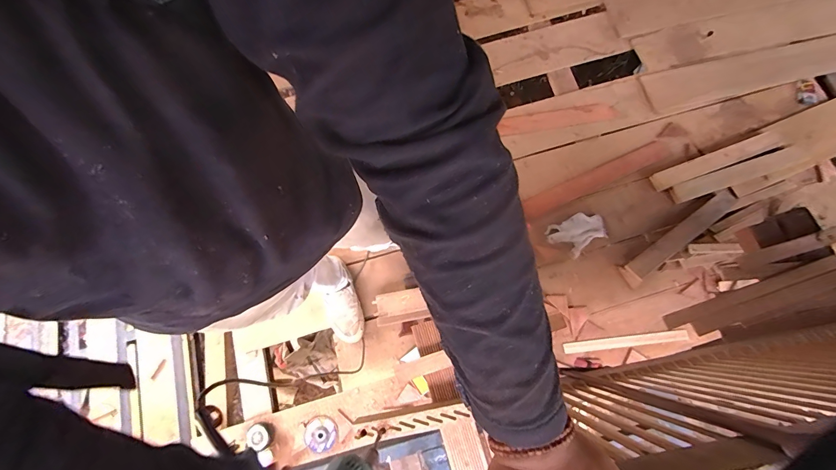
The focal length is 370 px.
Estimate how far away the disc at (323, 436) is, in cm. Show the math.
Endpoints: (320, 415), (320, 453)
Real size: about 11.2 cm
Size in pixels = 453 - 415 = 38 px
Depth = focal length * real size / size in pixels = 370 * 11.2 / 38 = 109.1 cm
